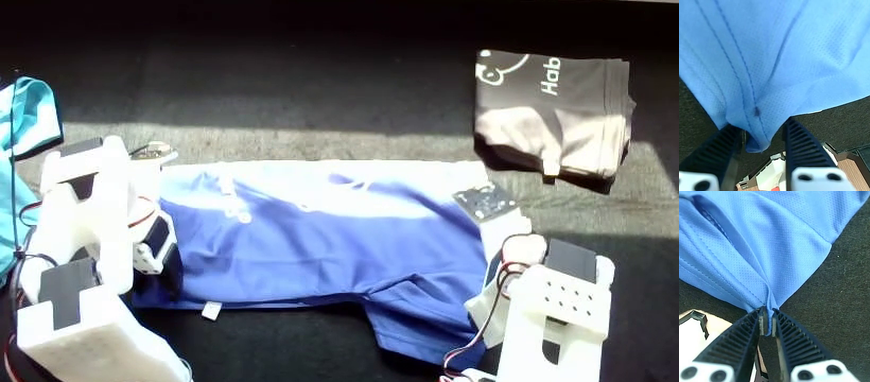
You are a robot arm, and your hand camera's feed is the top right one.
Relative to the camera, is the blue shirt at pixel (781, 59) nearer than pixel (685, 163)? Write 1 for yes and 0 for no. 0
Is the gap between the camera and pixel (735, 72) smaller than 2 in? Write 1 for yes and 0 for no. 0
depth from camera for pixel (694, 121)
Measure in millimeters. 127 mm.
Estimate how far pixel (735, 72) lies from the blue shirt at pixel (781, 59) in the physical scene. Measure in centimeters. 2.7 cm.
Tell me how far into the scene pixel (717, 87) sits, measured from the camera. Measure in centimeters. 10.3 cm.
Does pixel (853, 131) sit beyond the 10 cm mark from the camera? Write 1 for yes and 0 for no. 1
